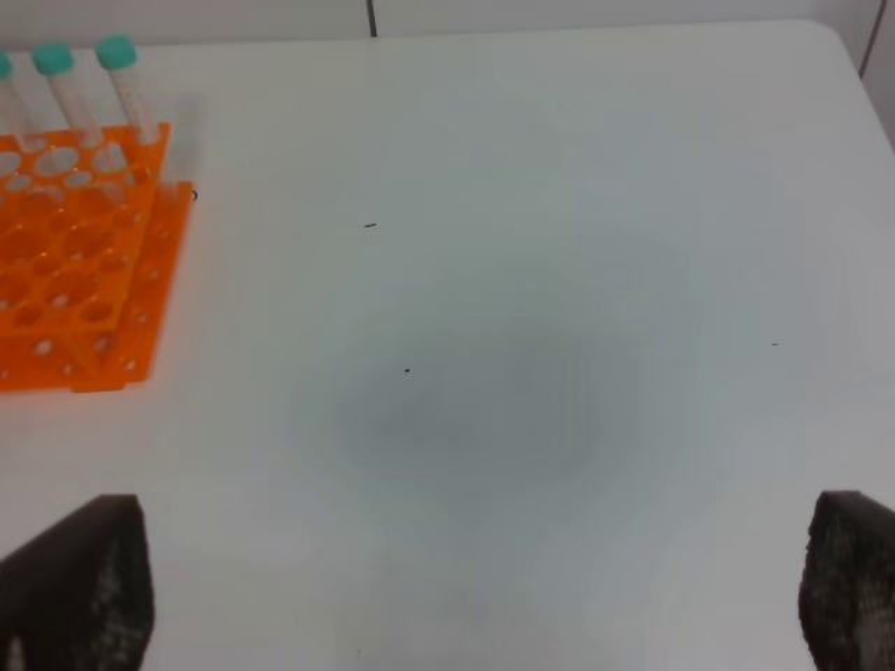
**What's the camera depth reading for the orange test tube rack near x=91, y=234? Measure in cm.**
about 48.7 cm

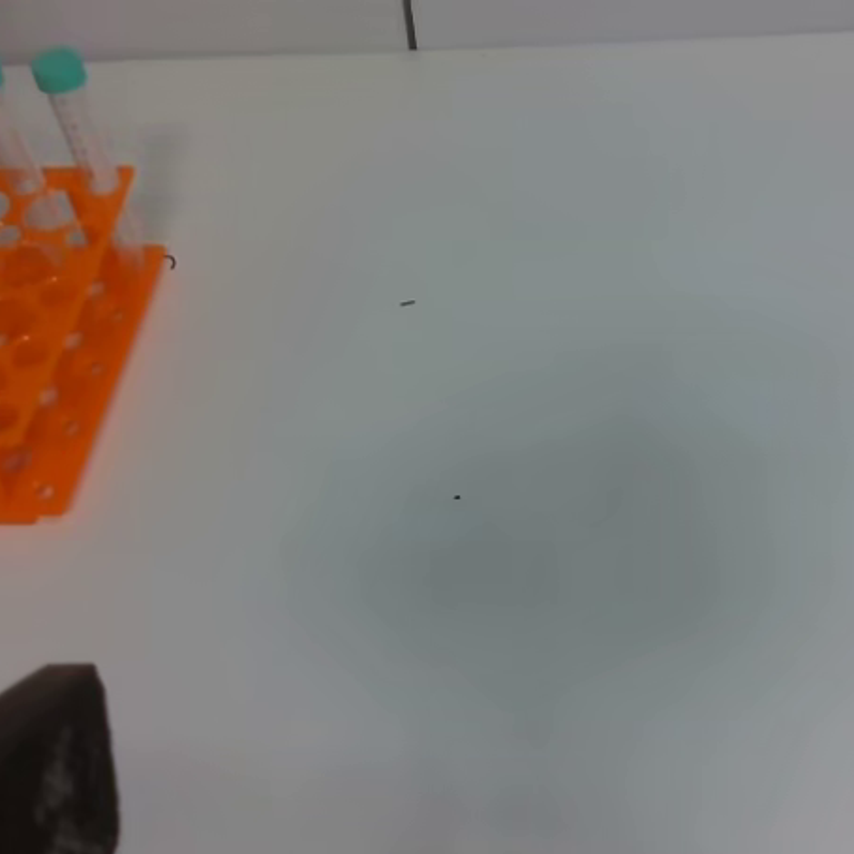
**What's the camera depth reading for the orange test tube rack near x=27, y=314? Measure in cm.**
about 48.9 cm

